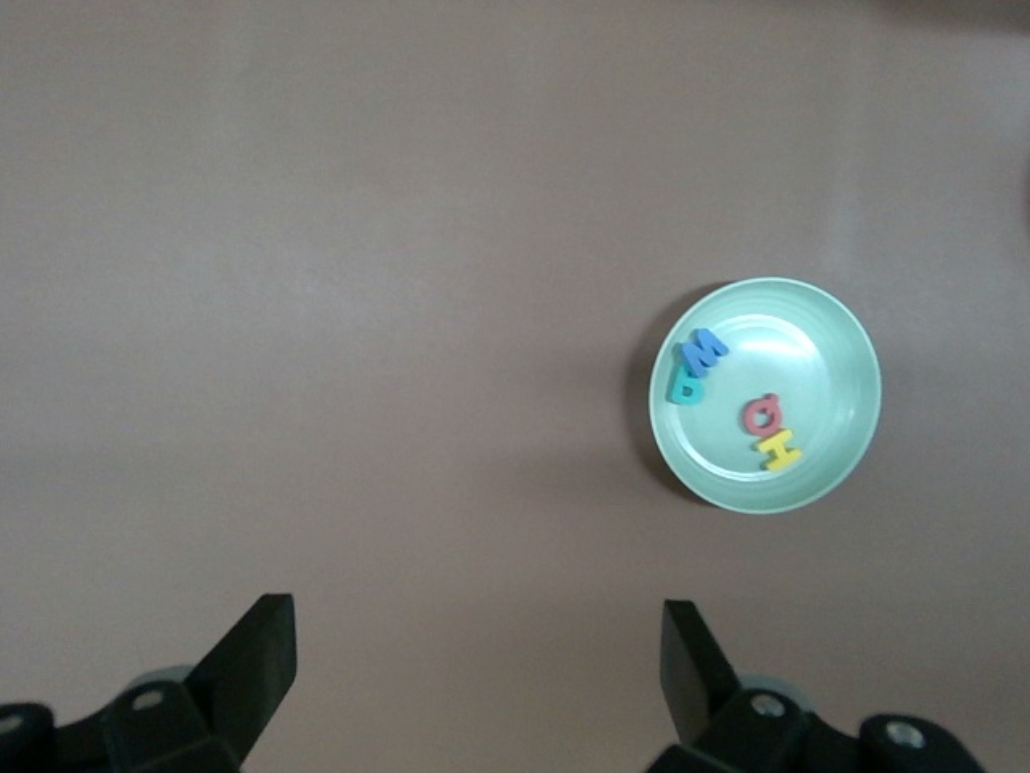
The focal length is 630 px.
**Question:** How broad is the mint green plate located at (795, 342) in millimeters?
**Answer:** 199

